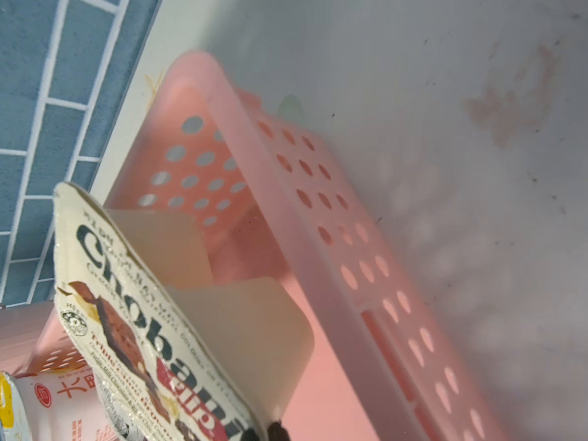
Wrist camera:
From the camera, how far is the surface at <572, 23>? Answer in meters. Just the number.
Answer:
0.122
From the camera, how far is the surface at <476, 116>? Answer in meters. Just the number.
Answer:
0.137
From the camera, how far is the surface at <17, 410>? Answer in meters. Just the number.
Answer:
0.214
From the camera, how far is the surface at <84, 303>? Answer in meters. Just the number.
Answer:
0.117
From the camera, how far is the surface at <75, 437>? Answer in meters. Just the number.
Answer:
0.218
From the camera, how far is the surface at <512, 237>? Answer in meters. Just the number.
Answer:
0.131
